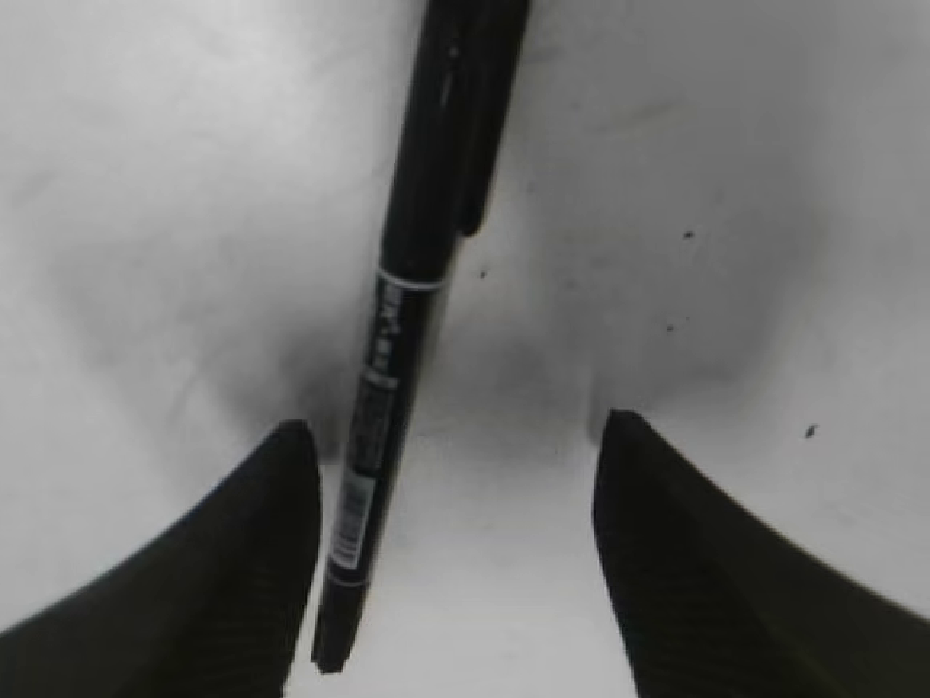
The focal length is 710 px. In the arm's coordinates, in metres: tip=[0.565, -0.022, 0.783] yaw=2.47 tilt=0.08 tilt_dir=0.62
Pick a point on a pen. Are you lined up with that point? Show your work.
Pen: pixel (414, 335)
Where the gripper would land: (460, 435)
Gap right in the picture ≈ -0.007 m
Gap up in the picture ≈ 0.026 m
Picture right, in the arm's axes = (cos(yaw), sin(yaw)) = (cos(2.47), sin(2.47)) = (-0.783, 0.622)
Picture up, in the arm's axes = (-sin(yaw), cos(yaw)) = (-0.622, -0.783)
Move = gap right × picture right + gap up × picture up = -0.007 × (-0.783, 0.622) + 0.026 × (-0.622, -0.783) = (-0.011, -0.025) m
Goal = tip + move = (0.565, -0.022) + (-0.011, -0.025) = (0.554, -0.047) m
Length of the move = √((-0.011)² + (-0.025)²) = 0.027 m
Lined up (within 0.02 m)? 0.027 ≥ 0.02, so no
